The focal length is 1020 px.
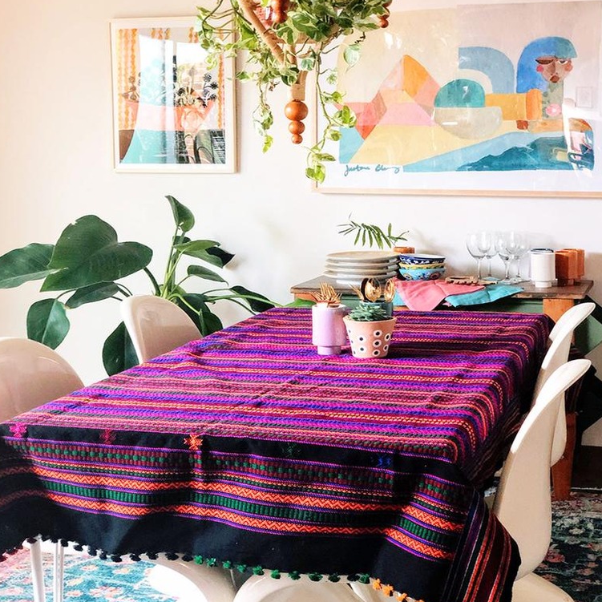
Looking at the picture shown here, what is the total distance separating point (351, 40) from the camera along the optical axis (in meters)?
4.36

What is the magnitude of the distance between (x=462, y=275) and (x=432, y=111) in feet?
2.32

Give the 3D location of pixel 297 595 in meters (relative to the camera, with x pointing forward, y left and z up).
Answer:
(2.08, 0.01, -0.60)

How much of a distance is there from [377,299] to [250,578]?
2.91 feet

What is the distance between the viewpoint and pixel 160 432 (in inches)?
73.8

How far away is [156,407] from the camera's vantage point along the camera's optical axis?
207 cm

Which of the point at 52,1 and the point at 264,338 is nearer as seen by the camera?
the point at 264,338

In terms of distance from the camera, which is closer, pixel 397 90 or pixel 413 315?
pixel 413 315

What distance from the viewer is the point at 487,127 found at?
4238 millimetres

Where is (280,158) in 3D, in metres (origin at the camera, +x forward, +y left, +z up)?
(4.58, 0.09, 0.64)

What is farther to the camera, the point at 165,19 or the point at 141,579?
the point at 165,19

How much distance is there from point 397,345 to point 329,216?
181 cm

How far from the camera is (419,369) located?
2.44 metres

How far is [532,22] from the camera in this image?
164 inches

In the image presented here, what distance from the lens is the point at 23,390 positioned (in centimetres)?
241

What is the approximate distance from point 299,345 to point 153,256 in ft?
7.07

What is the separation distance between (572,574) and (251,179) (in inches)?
90.2

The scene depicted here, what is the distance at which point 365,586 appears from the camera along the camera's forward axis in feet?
8.46

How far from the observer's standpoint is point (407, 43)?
4.31 m

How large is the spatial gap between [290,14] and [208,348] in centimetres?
103

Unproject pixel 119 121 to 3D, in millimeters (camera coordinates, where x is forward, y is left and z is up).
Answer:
(4740, 847, 836)

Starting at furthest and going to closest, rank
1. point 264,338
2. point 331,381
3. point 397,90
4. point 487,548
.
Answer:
point 397,90
point 264,338
point 331,381
point 487,548

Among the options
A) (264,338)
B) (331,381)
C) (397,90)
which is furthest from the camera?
(397,90)
